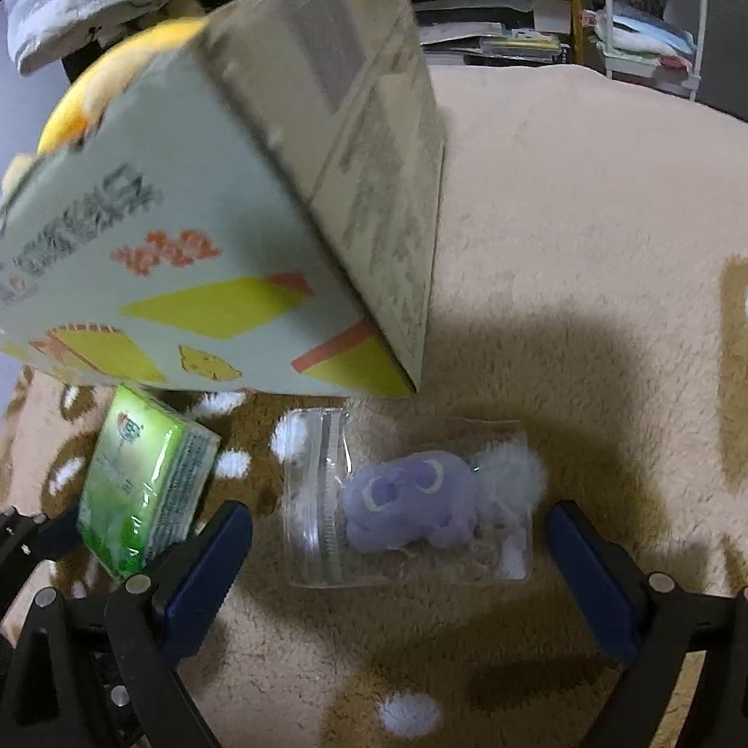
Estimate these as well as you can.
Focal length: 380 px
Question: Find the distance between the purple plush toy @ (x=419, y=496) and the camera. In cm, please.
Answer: Looks like 10.4 centimetres.

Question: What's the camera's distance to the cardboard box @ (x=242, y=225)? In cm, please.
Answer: I'd estimate 4.8 centimetres.

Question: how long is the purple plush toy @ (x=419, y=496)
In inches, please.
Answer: Maybe 1.6 inches.

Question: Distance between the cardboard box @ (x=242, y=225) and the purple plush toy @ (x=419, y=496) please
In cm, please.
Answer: 8.2 centimetres or so.

